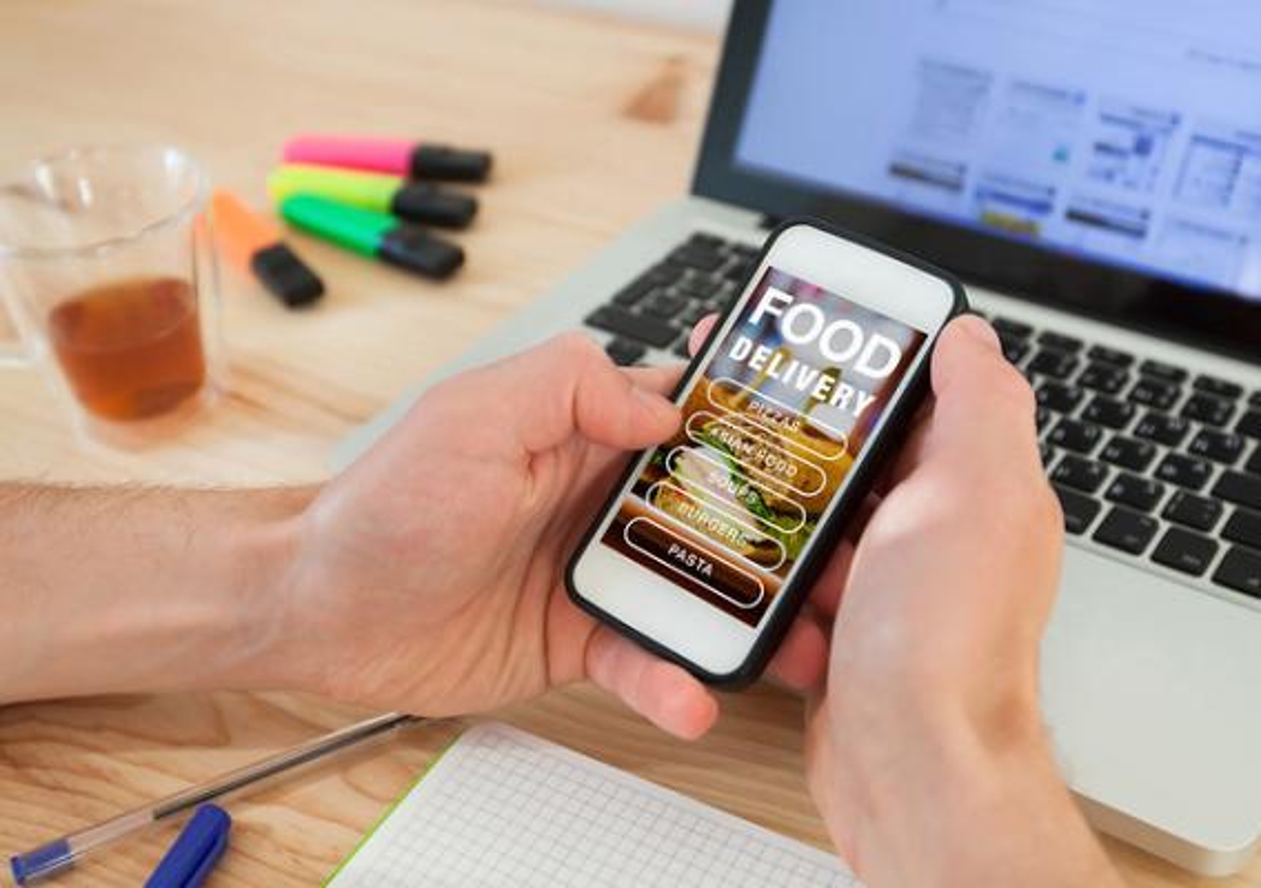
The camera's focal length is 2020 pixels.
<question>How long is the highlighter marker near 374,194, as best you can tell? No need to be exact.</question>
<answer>0.09 m.</answer>
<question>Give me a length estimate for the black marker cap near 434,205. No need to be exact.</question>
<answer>0.04 m.</answer>
